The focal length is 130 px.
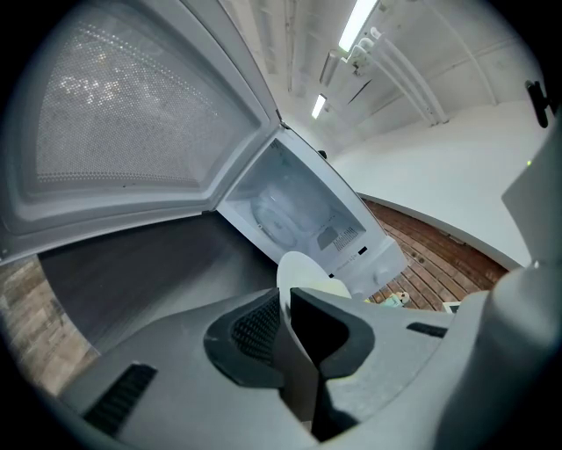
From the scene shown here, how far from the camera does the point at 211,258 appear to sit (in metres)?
0.21

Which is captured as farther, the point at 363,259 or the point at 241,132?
the point at 363,259

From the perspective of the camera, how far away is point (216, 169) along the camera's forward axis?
207 millimetres

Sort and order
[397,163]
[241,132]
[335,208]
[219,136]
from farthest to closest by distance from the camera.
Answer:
1. [397,163]
2. [335,208]
3. [241,132]
4. [219,136]

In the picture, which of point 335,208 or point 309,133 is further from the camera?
point 309,133

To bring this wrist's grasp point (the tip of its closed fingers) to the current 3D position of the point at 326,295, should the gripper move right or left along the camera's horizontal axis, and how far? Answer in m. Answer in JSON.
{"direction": "right", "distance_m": 0.024}

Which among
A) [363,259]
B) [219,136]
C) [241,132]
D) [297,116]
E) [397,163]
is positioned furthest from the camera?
[297,116]

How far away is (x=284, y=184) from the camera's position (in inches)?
20.34

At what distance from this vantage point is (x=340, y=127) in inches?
125.82

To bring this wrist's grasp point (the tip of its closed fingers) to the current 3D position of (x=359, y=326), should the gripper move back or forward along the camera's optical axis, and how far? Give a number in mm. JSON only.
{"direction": "back", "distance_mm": 60}

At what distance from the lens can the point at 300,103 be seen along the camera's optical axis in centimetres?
359.4

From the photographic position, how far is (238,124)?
0.521 feet

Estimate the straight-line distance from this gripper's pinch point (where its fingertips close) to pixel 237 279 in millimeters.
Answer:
148

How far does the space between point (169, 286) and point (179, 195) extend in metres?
0.13

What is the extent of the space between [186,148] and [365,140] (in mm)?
4048

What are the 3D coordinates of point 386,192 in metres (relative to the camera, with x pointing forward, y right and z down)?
(1.079, 1.016, -0.298)

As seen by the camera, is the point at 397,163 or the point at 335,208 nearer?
the point at 335,208

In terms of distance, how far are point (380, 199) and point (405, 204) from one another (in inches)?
12.35

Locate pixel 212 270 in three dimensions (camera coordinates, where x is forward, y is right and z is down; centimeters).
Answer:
(19.5, -11.2, 7.6)

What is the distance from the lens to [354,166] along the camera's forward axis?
7.337ft

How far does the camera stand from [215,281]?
184 millimetres

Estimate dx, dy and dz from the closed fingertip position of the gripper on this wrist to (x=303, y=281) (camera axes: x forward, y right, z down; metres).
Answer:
(0.036, 0.017, 0.014)

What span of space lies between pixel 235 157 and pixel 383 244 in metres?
0.35

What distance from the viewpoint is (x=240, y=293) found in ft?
0.66

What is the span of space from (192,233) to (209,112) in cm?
19.2

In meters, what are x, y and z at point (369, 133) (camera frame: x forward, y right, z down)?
(2.492, 2.094, -2.178)

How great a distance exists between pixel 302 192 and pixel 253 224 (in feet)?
0.91
